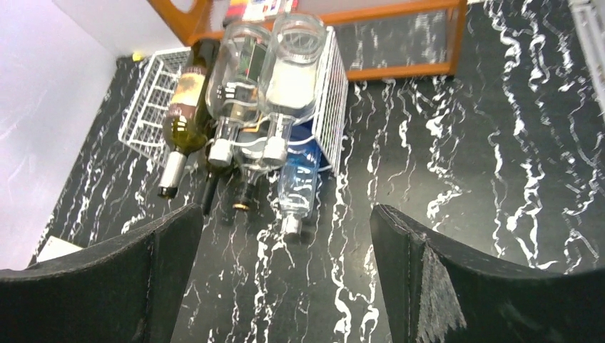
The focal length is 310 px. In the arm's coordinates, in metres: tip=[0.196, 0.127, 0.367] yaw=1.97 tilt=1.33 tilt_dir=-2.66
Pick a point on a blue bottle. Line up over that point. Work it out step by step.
Blue bottle: at (298, 179)
Where the gripper would land: (373, 285)
Error right in the picture ≈ -0.092 m
Error up in the picture ≈ 0.159 m
Picture right, in the arm's axes = (cos(yaw), sin(yaw)) = (cos(1.97), sin(1.97)) = (-0.389, 0.921)
Picture up, in the arm's axes = (-sin(yaw), cos(yaw)) = (-0.921, -0.389)
Move = error right × picture right + error up × picture up = -0.092 × (-0.389, 0.921) + 0.159 × (-0.921, -0.389) = (-0.111, -0.147) m
New position = tip + move = (0.196, 0.127) + (-0.111, -0.147) = (0.085, -0.020) m
Length of the move = √((-0.111)² + (-0.147)²) = 0.184 m
Already lined up (within 0.02 m)? 0.184 ≥ 0.02, so no
